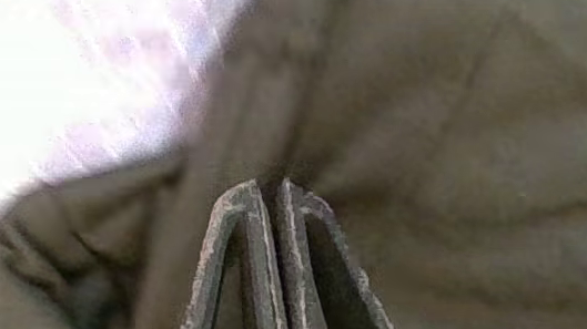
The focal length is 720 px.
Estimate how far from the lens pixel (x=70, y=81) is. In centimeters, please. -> 15.8 centimeters or so.
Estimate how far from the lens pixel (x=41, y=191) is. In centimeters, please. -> 14.6 centimeters or so.
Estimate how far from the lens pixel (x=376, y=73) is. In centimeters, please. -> 14.3 centimeters or so.
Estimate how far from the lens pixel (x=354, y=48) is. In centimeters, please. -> 14.3 centimeters or so.
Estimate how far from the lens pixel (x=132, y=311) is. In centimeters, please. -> 14.0 centimeters or so.
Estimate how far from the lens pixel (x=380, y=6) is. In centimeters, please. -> 14.4 centimeters or so.
